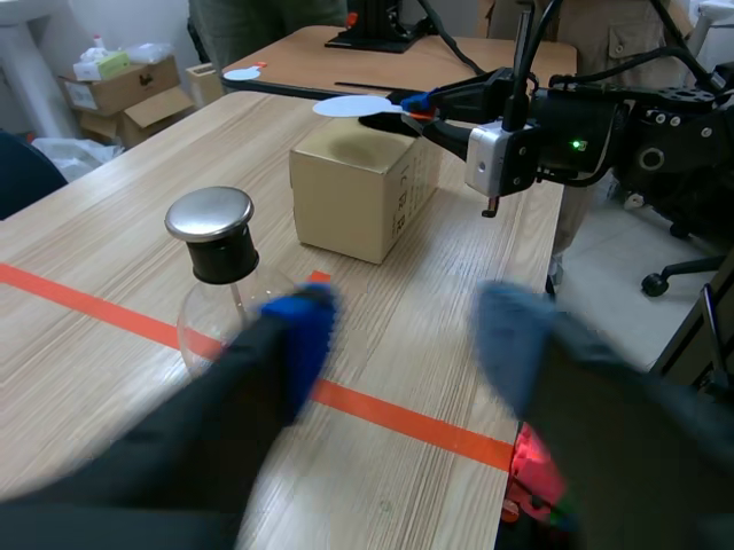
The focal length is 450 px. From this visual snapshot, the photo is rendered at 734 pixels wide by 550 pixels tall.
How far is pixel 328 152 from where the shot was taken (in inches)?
16.17

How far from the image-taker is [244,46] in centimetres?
119.7

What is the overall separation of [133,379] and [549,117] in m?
0.373

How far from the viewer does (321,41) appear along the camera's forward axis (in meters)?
1.056

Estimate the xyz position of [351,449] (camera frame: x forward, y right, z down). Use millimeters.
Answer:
(310, -13, 115)

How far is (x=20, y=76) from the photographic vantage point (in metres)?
1.841

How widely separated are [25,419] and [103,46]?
2.204 meters

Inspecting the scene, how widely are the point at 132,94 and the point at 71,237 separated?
1836 mm

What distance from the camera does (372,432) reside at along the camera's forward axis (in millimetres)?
320

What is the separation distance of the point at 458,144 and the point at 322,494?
281 millimetres

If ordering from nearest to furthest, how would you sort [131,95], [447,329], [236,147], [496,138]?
[496,138] → [447,329] → [236,147] → [131,95]

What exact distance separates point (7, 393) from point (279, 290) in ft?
0.777

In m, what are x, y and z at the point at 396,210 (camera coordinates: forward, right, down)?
(0.445, 0.025, -0.072)

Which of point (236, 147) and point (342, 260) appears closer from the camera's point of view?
point (342, 260)

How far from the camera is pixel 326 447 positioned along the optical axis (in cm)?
31.1

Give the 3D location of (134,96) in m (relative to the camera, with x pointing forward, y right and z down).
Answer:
(1.990, -1.051, -0.834)

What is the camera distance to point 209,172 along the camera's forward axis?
0.597 metres

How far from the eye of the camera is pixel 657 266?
1582 mm

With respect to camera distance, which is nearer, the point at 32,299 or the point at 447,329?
the point at 447,329

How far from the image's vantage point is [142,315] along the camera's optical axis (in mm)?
404

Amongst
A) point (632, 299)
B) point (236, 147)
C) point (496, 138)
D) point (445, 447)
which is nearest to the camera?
point (496, 138)

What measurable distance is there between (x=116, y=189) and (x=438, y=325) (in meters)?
0.445

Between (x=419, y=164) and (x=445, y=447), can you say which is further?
(x=419, y=164)
